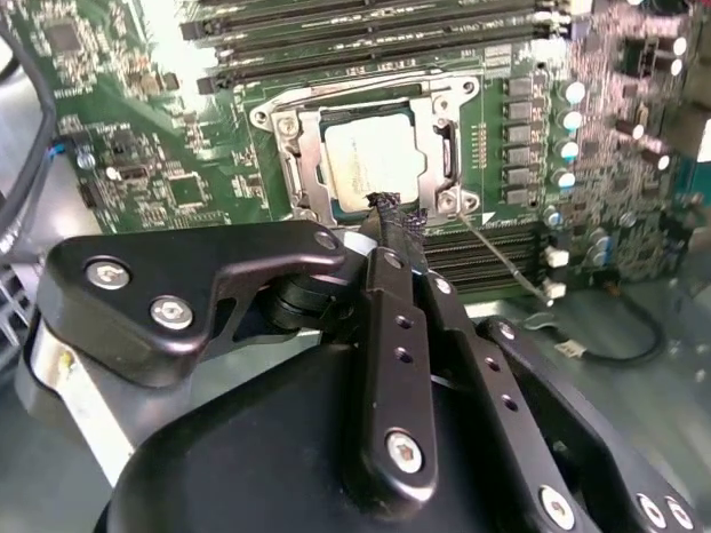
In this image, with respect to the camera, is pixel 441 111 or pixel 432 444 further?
pixel 441 111

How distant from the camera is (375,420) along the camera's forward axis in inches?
2.55

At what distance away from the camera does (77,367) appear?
70 mm

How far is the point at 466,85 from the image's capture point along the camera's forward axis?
0.199 meters

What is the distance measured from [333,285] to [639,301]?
0.203 m

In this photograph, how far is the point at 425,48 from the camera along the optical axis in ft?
0.621

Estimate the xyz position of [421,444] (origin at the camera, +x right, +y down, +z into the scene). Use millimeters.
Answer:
(9, 25, 65)

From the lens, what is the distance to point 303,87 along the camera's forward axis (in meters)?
0.197

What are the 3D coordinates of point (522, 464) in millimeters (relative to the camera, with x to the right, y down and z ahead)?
(25, 30, 69)

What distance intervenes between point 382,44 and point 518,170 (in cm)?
8.5

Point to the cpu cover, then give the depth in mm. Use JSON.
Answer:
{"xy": [290, 165], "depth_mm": 211}

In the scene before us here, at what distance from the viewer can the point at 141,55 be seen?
0.191 m

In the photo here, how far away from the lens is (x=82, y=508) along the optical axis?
18.6cm

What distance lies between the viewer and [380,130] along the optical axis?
0.200 metres

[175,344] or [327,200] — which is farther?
[327,200]

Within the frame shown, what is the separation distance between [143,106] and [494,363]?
0.619ft

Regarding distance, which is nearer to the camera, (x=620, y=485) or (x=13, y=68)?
(x=620, y=485)

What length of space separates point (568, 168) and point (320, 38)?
13.1 cm
